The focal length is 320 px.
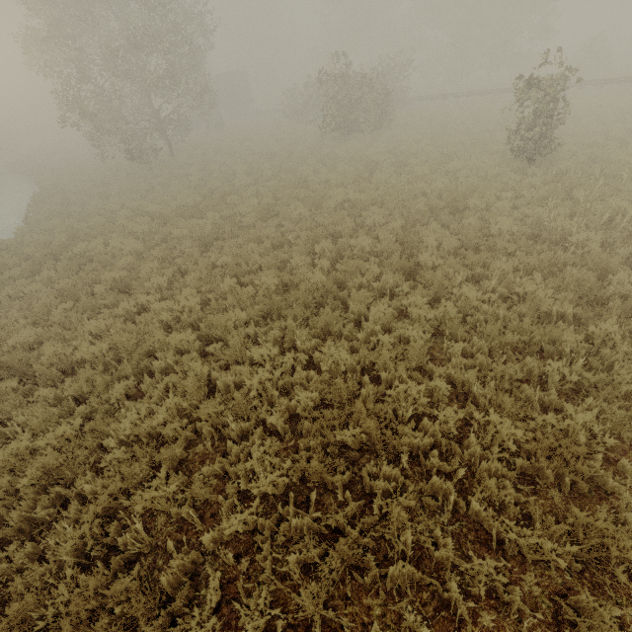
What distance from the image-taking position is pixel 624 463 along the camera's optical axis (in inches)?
150

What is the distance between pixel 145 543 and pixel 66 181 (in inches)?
1176

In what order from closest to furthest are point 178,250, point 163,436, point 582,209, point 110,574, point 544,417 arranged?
point 110,574 → point 544,417 → point 163,436 → point 582,209 → point 178,250

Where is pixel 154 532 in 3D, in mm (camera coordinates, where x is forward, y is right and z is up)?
(4082, -2086, -2800)

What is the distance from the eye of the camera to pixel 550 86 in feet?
35.8

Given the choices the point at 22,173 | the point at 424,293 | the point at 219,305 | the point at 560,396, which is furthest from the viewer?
the point at 22,173

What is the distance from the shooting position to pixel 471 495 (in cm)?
391

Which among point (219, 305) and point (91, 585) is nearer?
point (91, 585)

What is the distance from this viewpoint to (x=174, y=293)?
853 cm

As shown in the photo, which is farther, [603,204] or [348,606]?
[603,204]

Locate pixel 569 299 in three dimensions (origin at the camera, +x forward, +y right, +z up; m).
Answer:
(6.06, 4.86, 0.31)

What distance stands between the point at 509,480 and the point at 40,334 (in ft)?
33.1

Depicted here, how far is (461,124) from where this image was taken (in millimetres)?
18062

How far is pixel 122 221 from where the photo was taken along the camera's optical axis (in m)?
13.4

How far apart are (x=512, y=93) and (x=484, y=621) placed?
31.1 meters

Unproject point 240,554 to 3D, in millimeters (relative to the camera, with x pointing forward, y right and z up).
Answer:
(3787, -905, -2858)

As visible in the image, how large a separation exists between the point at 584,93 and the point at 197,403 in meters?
29.4

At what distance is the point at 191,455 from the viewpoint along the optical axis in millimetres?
4891

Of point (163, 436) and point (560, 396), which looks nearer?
point (560, 396)
